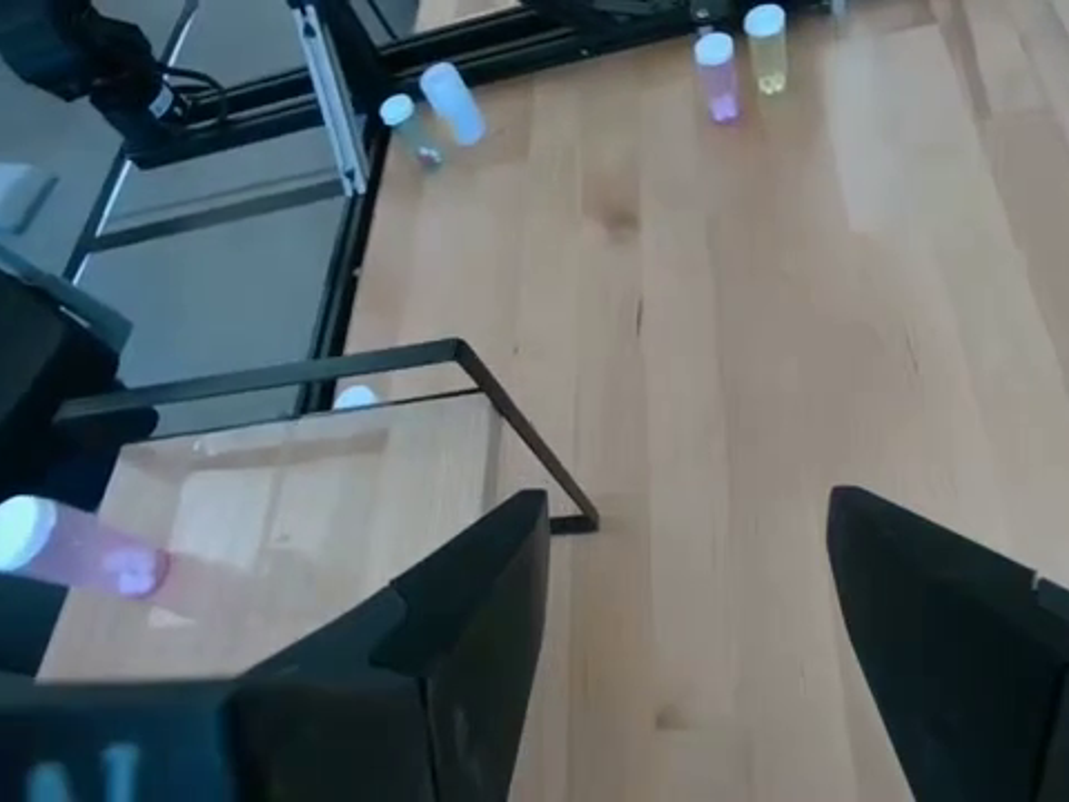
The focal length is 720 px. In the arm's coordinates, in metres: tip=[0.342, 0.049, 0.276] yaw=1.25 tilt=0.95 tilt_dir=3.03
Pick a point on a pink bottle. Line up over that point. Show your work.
Pink bottle: at (41, 542)
Where the gripper would land: (823, 730)
Gap right in the image ≈ -0.257 m
Gap up in the image ≈ 0.047 m
Image right, in the arm's axes = (cos(yaw), sin(yaw)) = (cos(1.25), sin(1.25)) = (0.315, 0.949)
Image up, in the arm's axes = (-sin(yaw), cos(yaw)) = (-0.949, 0.315)
Move = gap right × image right + gap up × image up = -0.257 × (0.315, 0.949) + 0.047 × (-0.949, 0.315) = (-0.126, -0.229) m
New position = tip + move = (0.342, 0.049) + (-0.126, -0.229) = (0.216, -0.180) m
Distance to move = √((-0.126)² + (-0.229)²) = 0.261 m
Lined up before moving (within 0.02 m)? 0.261 ≥ 0.02, so no
